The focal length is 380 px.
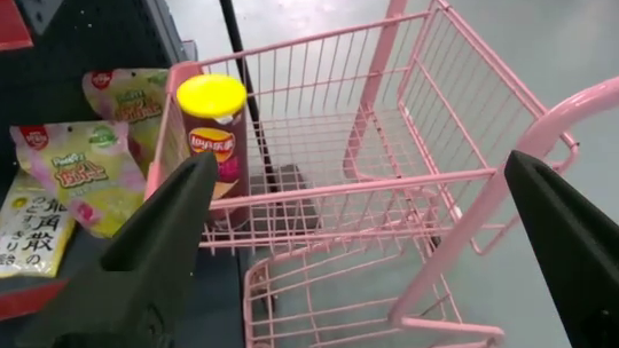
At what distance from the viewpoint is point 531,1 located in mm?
2189

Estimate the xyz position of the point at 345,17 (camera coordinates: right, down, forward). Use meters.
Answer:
(0.209, -0.891, 2.151)

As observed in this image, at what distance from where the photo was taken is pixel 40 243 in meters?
0.63

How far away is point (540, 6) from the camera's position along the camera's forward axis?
2.15 meters

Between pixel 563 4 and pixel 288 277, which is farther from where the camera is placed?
pixel 563 4

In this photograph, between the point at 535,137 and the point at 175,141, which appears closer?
the point at 535,137

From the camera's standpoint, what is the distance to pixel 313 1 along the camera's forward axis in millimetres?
2270

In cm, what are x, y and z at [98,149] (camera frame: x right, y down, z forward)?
(-29.7, -3.4, 55.0)

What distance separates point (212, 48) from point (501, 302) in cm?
170.2

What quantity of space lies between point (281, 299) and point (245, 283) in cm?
11.6

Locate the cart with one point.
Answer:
(447,181)

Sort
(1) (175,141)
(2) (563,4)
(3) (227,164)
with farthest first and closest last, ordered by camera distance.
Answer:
1. (2) (563,4)
2. (1) (175,141)
3. (3) (227,164)

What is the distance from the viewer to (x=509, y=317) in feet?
3.18

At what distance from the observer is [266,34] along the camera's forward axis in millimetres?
2064

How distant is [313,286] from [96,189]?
0.65 m

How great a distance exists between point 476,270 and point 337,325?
431 mm

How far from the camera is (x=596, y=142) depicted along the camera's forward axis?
4.531 ft

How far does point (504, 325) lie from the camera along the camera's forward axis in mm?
956
